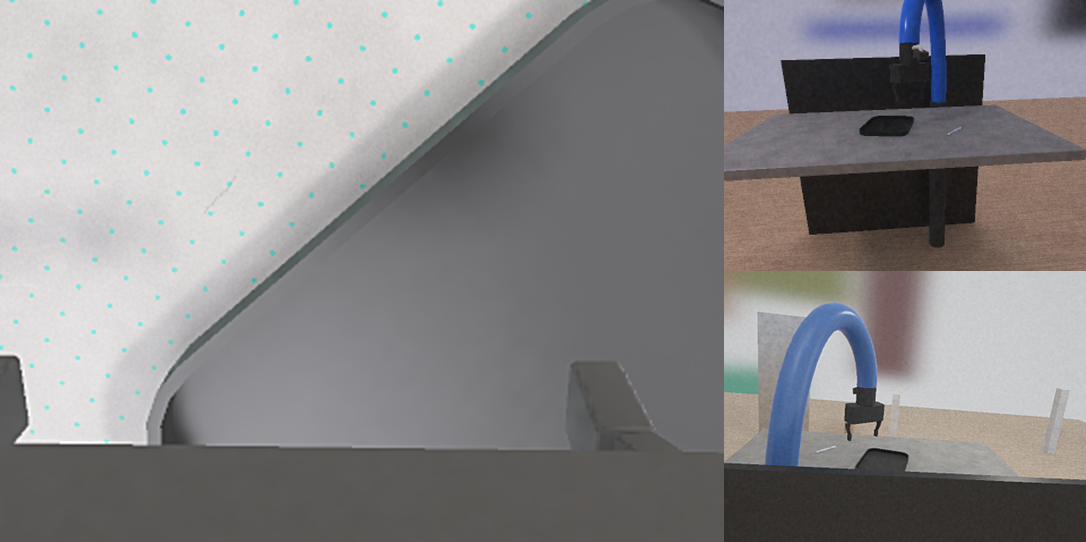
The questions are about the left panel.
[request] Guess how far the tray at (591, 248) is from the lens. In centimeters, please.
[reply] About 25 cm.
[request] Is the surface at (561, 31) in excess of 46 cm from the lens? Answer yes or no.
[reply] No.
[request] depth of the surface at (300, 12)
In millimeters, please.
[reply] About 231 mm.
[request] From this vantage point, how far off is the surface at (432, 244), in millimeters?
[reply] About 248 mm.
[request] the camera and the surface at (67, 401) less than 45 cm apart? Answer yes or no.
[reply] Yes.
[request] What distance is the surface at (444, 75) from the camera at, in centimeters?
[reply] About 23 cm.
